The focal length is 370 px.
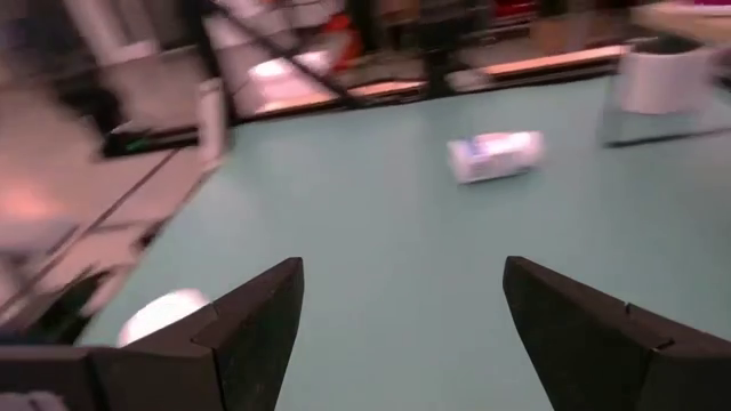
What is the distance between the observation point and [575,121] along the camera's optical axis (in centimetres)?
48.2

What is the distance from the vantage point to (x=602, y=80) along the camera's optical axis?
22.33 inches

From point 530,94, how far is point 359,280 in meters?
0.433

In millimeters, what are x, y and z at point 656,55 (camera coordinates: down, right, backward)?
(-179, 342, -431)

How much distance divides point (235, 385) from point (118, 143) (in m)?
0.755

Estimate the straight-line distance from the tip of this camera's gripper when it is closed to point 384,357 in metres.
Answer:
0.171

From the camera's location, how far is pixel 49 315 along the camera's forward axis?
0.283 m

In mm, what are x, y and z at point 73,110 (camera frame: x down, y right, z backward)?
(-161, -494, -612)

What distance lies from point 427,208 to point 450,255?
74 millimetres

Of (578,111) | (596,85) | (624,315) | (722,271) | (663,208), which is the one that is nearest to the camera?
(624,315)

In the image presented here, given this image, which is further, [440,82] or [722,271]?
[440,82]

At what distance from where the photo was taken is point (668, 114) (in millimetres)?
453

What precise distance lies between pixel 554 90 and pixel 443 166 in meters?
0.266

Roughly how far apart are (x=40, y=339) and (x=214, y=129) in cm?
37.6

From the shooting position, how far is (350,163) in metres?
0.491

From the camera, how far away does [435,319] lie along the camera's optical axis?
0.275 m

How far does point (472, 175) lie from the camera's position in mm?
398

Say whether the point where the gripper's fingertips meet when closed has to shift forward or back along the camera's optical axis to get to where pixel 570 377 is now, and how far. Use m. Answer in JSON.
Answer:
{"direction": "back", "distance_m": 0.033}

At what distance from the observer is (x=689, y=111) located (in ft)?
1.482

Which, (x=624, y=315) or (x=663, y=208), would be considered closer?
(x=624, y=315)

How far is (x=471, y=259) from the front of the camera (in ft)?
1.041

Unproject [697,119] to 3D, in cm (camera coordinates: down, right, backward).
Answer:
(-10.4, 39.3, -43.4)

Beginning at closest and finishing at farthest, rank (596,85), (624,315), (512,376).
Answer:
(624,315)
(512,376)
(596,85)

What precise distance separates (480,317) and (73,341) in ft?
1.070

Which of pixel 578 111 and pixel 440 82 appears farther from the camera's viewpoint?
pixel 440 82

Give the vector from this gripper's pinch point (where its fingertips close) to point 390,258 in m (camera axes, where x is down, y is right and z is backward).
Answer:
(0.029, 0.010, -0.226)

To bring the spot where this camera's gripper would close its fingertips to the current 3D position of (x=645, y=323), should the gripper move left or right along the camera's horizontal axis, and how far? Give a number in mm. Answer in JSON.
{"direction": "right", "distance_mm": 39}
